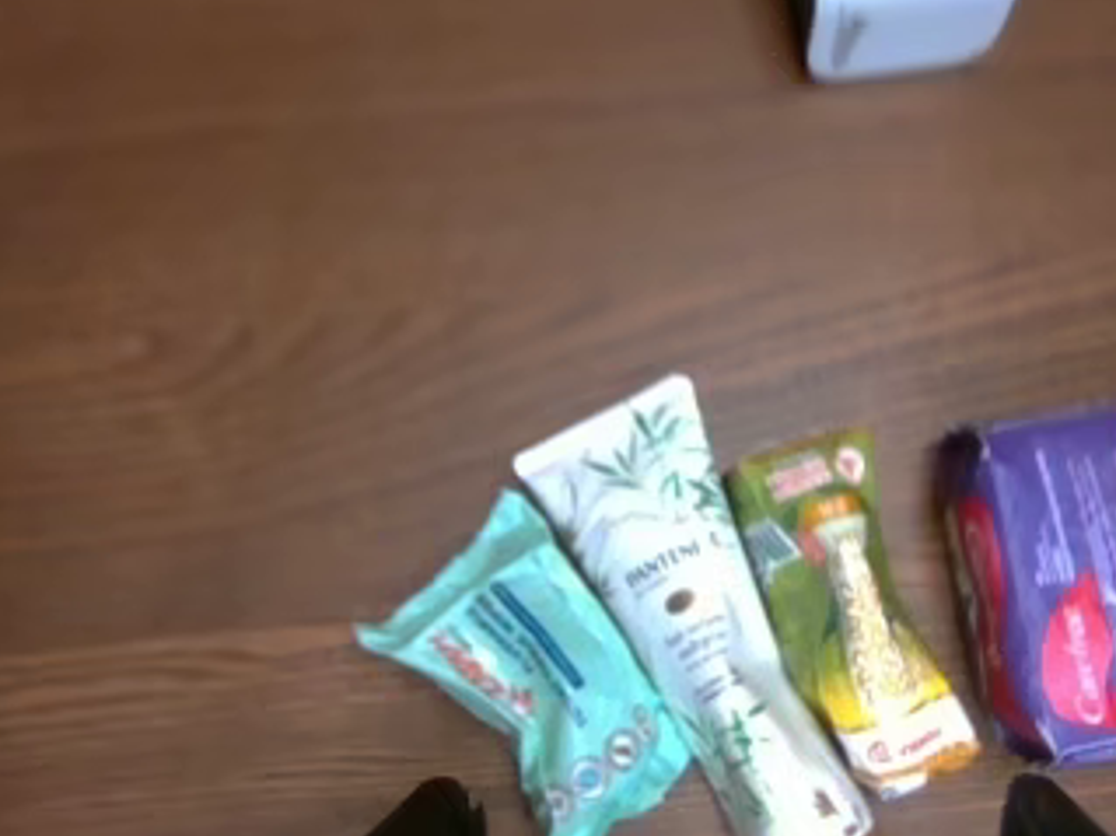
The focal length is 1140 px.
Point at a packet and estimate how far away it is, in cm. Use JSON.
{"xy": [509, 631], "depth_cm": 41.5}
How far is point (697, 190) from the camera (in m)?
0.493
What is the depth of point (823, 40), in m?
0.479
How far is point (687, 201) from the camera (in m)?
0.492
